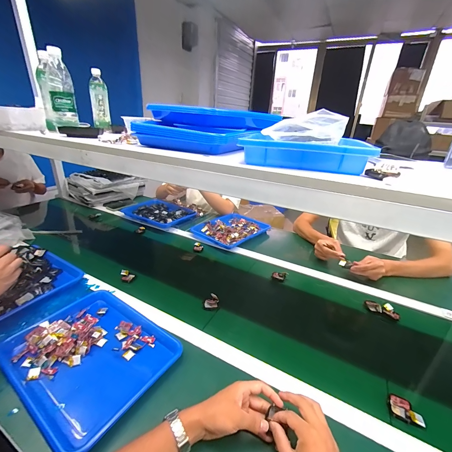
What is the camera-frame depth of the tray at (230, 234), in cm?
116.0
